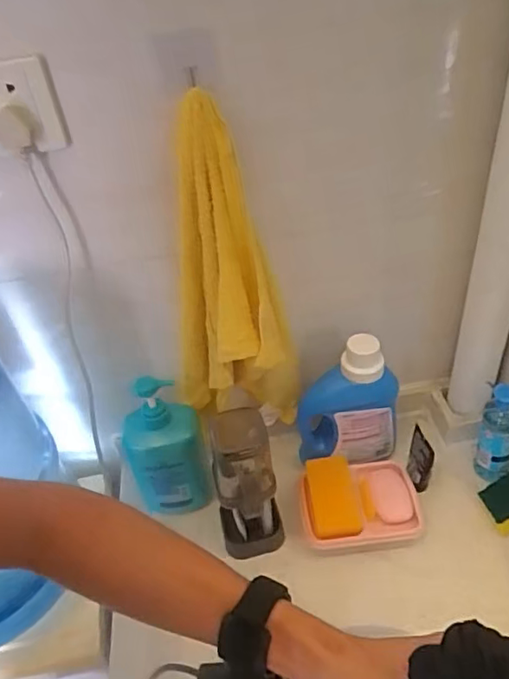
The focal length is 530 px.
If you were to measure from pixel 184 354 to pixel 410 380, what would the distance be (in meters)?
0.367

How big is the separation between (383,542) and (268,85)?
559 millimetres

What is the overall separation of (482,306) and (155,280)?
0.459 meters

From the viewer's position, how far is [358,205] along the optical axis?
69.2 cm

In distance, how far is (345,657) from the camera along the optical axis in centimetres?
32.7

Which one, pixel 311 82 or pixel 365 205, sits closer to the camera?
pixel 311 82

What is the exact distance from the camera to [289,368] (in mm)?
718

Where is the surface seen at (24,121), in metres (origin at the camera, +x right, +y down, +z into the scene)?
(-0.226, -0.214, 0.522)

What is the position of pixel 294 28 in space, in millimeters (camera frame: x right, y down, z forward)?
(29, -226, 386)

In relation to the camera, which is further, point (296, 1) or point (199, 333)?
point (199, 333)

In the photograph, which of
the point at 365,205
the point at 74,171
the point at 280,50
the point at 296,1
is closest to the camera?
the point at 296,1

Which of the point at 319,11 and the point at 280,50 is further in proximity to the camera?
the point at 280,50

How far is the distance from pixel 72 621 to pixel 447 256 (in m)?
0.676

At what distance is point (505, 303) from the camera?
2.430ft

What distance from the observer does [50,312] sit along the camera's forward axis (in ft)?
2.209

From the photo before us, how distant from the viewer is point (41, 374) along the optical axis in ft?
2.398

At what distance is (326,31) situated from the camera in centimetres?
38.7

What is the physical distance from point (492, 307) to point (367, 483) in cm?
30.6

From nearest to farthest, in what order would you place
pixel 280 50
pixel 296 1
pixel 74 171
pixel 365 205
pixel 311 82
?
1. pixel 296 1
2. pixel 280 50
3. pixel 311 82
4. pixel 74 171
5. pixel 365 205

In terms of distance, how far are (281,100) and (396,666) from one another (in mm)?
488

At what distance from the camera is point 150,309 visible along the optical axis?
26.45 inches

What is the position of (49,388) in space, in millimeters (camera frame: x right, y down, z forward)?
(-287, 68, 744)

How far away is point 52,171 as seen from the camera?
22.12 inches
